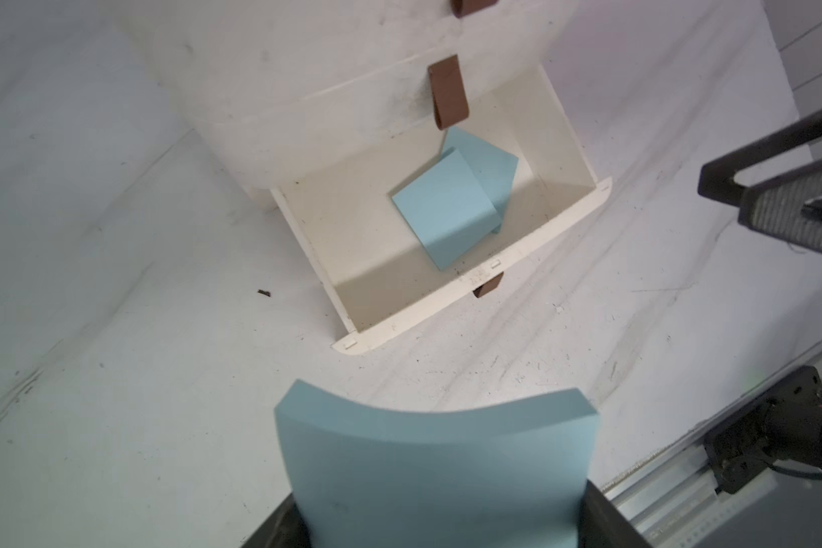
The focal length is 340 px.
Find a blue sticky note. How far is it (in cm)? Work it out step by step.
Position in the image: (446, 208)
Endpoints: (424, 172), (472, 246)
Size in the image = √((472 − 424)² + (246 − 172)²) = 88 px
True size ≈ 7.8 cm
Depth = focal length × true size ÷ size in the image = 340 × 7.8 ÷ 88 = 30.1 cm
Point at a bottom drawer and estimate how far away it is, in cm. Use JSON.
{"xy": [385, 285], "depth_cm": 30.4}
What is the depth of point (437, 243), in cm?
31.3
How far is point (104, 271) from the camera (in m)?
0.260
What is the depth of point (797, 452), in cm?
36.9
